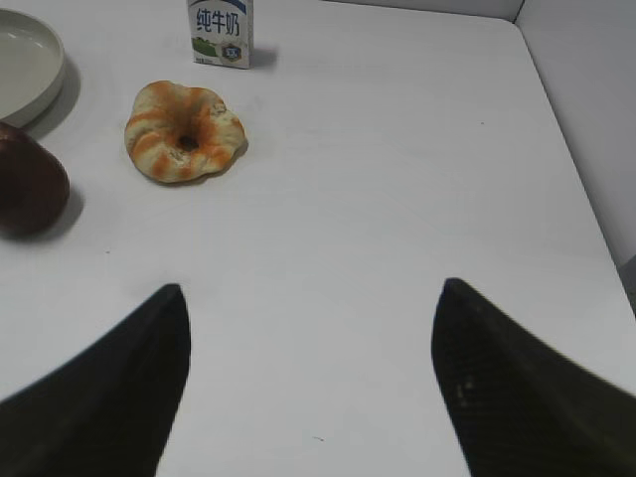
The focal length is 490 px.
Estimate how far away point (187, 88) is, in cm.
42.2
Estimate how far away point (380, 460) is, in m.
0.280
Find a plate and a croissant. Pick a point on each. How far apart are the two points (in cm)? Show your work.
Plate: pixel (28, 63), depth: about 47.7 cm
Croissant: pixel (184, 130), depth: about 41.9 cm
Difference across the image: about 18.3 cm
Depth difference = 47.7 - 41.9 = 5.8 cm
Distance = sqrt(difference across the image^2 + depth difference^2) = sqrt(18.3^2 + 5.8^2) = 19.2 cm
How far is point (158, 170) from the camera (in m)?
0.392
